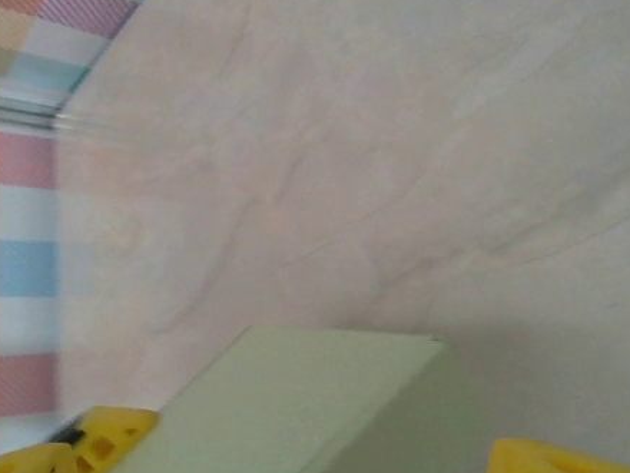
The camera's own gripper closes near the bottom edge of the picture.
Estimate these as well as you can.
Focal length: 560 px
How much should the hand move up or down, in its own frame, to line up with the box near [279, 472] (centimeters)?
down by 6.9 centimeters
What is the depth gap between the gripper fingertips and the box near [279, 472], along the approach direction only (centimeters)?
6.4 centimeters
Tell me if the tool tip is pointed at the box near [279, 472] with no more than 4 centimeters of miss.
no
